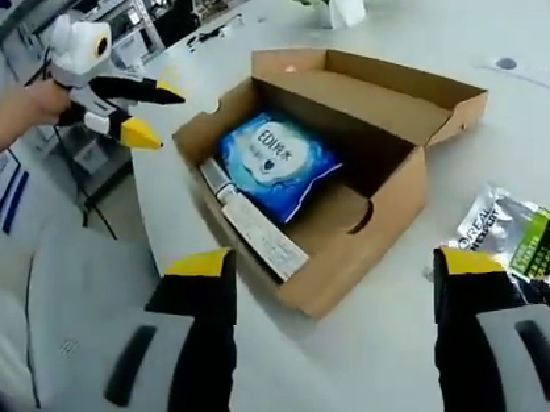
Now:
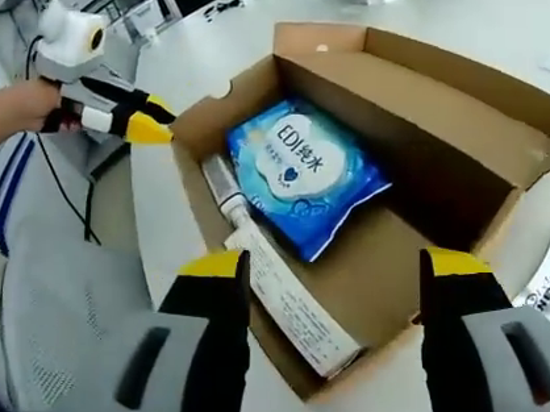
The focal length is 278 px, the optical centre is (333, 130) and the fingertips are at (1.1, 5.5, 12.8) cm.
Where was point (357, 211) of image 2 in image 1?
[318, 185]
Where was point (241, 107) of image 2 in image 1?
[228, 119]
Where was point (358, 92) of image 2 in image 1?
[318, 101]
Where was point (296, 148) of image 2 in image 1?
[272, 145]
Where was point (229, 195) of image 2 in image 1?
[222, 185]
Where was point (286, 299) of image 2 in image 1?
[266, 239]
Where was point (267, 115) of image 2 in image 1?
[250, 124]
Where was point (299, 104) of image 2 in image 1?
[274, 114]
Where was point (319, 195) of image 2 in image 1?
[290, 177]
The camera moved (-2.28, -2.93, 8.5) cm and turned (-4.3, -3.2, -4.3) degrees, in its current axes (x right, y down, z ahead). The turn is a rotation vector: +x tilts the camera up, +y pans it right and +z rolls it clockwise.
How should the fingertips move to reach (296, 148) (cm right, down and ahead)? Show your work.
Match in image 1: (272, 145)
Lens distortion: small
Without the rotation = (272, 145) rotated by (4.3, 3.2, 4.3) degrees = (288, 120)
Parallax in y = 120 - 148 = -28 px
Pixels from centre = 120 - 130 = -10 px
Depth = (focal length * move down - pixels from centre * move ahead) / parallax = (278 * (-2.93) - (-10) * 8.5) / (-28) = (-814.54 - (-85)) / (-28) = -729.54 / (-28) = 26.1 cm
Right of the camera = (x - centre x) * depth / focal length = (296 - 333) * 26.1 / 278 = -3.5 cm
Down from the camera = (y - centre y) * depth / focal length = (148 - 130) * 26.1 / 278 = 1.7 cm
From the fingertips = (right, down, depth) - fingertips = (-3.5, 1.7, 26.1) - (1.1, 5.5, 12.8) = (-4.6, -3.8, 13.3) cm
If I closed now, would that point be between the fingertips? no
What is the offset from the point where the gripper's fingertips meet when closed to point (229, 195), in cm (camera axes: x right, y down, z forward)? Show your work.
Match in image 1: (222, 185)
Lens distortion: small
Without the rotation = (222, 185) rotated by (4.3, 3.2, 4.3) degrees = (238, 155)
Parallax in y = 155 - 195 = -40 px
Pixels from centre = 155 - 130 = 25 px
Depth = (focal length * move down - pixels from centre * move ahead) / parallax = (278 * (-2.93) - 25 * 8.5) / (-40) = (-814.54 - 212.5) / (-40) = -1027.04 / (-40) = 25.7 cm
Right of the camera ≈ -10.3 cm
Down from the camera ≈ 6.5 cm
From the fingertips = (right, down, depth) - fingertips = (-10.3, 6.5, 25.7) - (1.1, 5.5, 12.8) = (-11.4, 1.0, 12.9) cm
If I closed now, would that point be between the fingertips? no
